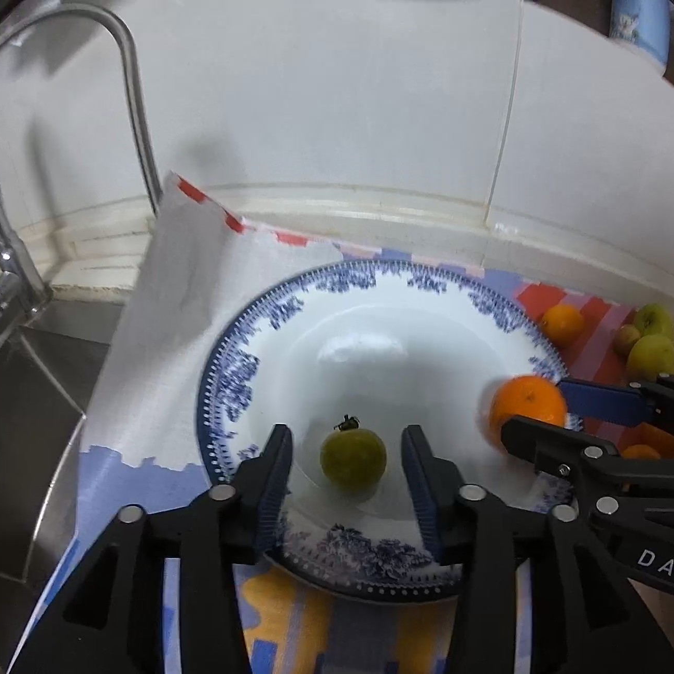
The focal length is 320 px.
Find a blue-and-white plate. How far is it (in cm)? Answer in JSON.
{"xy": [486, 305], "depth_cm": 21.2}
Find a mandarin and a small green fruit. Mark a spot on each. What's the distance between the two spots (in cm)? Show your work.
Mandarin: at (527, 407), depth ≈ 12.8 cm
Small green fruit: at (353, 457), depth ≈ 12.4 cm
Gap in the image plane ≈ 8.2 cm
Depth gap = 12.8 − 12.4 = 0.4 cm
Straight-line distance = √(gap in the image plane² + depth gap²) = √(8.2² + 0.4²) = 8.2 cm
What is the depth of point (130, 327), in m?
0.15
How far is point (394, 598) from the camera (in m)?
0.09
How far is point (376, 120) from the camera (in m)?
0.18
